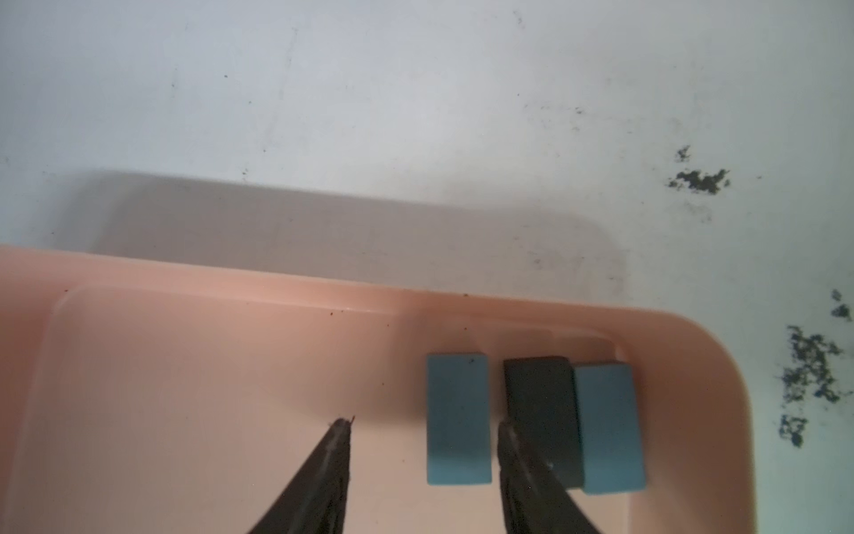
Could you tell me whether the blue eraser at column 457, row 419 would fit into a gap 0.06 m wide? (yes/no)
Yes.

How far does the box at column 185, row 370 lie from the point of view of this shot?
~12.7 cm.

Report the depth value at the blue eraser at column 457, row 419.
~11.6 cm.

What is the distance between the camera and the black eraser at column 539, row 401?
~11.7 cm.

